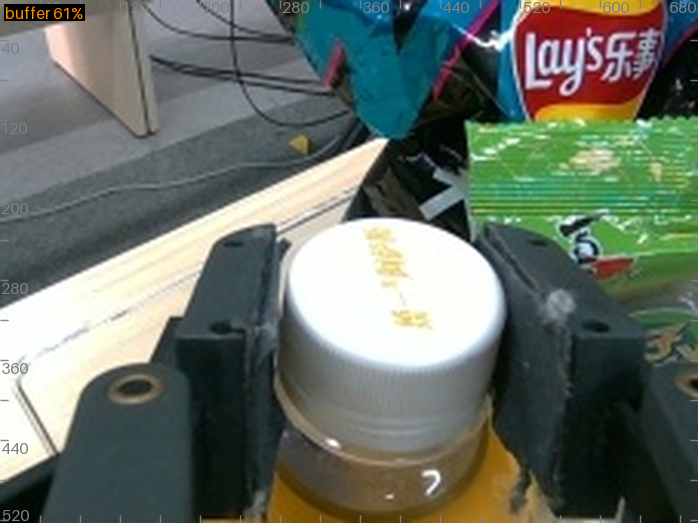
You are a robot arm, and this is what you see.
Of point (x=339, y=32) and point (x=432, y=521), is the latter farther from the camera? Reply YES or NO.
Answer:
NO.
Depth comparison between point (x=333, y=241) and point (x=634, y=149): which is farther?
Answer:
Point (x=634, y=149).
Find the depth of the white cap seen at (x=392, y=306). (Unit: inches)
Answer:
3.1 inches.
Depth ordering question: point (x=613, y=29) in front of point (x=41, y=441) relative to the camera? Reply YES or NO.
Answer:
YES.
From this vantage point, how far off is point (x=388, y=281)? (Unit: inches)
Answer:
3.2 inches.
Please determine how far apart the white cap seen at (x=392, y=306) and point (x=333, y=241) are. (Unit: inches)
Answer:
0.5 inches.
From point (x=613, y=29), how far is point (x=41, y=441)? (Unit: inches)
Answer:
9.8 inches.
